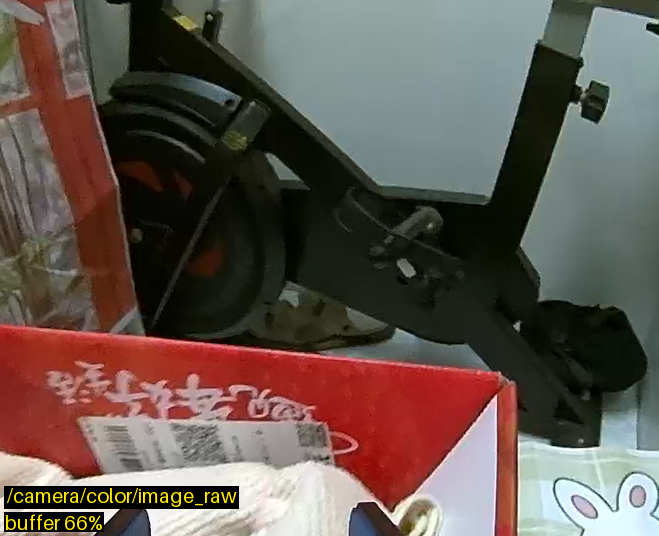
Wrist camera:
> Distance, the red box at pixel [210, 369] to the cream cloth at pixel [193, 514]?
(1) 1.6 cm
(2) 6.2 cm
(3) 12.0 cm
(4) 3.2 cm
(2)
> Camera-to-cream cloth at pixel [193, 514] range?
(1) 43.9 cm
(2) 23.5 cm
(2)
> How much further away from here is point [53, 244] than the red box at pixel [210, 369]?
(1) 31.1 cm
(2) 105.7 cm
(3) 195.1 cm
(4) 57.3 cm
(4)
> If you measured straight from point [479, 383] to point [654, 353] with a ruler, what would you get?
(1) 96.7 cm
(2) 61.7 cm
(1)
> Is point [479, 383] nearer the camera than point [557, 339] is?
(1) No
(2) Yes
(2)
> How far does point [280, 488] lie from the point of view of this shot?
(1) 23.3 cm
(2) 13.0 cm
(1)
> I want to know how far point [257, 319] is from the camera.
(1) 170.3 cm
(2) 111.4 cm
(2)
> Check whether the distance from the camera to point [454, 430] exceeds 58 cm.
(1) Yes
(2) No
(2)
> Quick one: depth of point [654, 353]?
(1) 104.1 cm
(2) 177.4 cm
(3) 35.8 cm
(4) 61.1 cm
(1)
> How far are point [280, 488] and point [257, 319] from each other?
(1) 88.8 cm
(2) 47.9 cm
(1)
